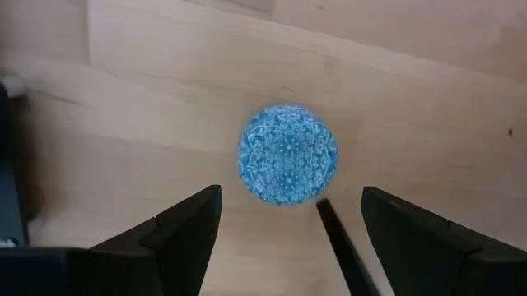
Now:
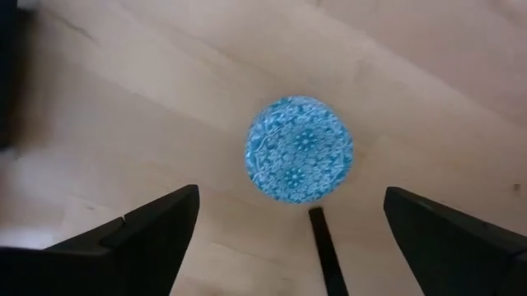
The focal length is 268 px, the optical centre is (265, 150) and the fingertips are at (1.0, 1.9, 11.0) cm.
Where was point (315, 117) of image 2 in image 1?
[292, 123]
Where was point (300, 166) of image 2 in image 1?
[291, 170]
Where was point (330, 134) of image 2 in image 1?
[310, 134]
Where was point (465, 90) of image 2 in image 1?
[433, 57]
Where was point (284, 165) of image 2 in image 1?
[276, 173]
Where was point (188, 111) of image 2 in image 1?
[180, 144]
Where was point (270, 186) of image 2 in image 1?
[269, 194]
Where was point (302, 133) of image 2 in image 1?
[284, 140]
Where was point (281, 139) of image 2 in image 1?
[267, 150]
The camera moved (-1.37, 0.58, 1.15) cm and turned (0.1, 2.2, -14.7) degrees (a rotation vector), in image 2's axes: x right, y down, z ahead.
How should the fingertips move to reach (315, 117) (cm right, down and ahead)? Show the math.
Match in image 1: (292, 123)
Lens distortion: small
Without the rotation = (292, 123) rotated by (-0.1, -2.2, 14.7) degrees = (288, 130)
Shift in x = 288 - 315 = -27 px
Pixels from centre = 288 - 265 = 23 px
Depth = (focal length * move right - pixels from centre * move ahead) / shift = (268 * (-1.37) - 23 * 1.15) / (-27) = (-367.16 - 26.45) / (-27) = -393.61 / (-27) = 14.6 cm
Right of the camera = (x - centre x) * depth / focal length = (315 - 265) * 14.6 / 268 = 2.7 cm
Down from the camera = (y - centre y) * depth / focal length = (117 - 150) * 14.6 / 268 = -1.8 cm
From the fingertips = (right, down, depth) - fingertips = (2.7, -1.8, 14.6) - (1.0, 1.9, 11.0) = (1.7, -3.7, 3.6) cm
Would the fingertips close on that exact spot? no
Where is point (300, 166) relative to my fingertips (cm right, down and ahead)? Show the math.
Match in image 1: (291, 170)
Lens distortion: small
Without the rotation = (291, 170) rotated by (-0.1, -2.2, 14.7) degrees = (275, 175)
Shift in x = 275 - 300 = -25 px
Pixels from centre = 275 - 265 = 10 px
Depth = (focal length * move right - pixels from centre * move ahead) / shift = (268 * (-1.37) - 10 * 1.15) / (-25) = (-367.16 - 11.5) / (-25) = -378.66 / (-25) = 15.1 cm
Right of the camera = (x - centre x) * depth / focal length = (300 - 265) * 15.1 / 268 = 2.0 cm
Down from the camera = (y - centre y) * depth / focal length = (166 - 150) * 15.1 / 268 = 0.9 cm
From the fingertips = (right, down, depth) - fingertips = (2.0, 0.9, 15.1) - (1.0, 1.9, 11.0) = (1.0, -1.0, 4.1) cm
Would the fingertips close on that exact spot? no
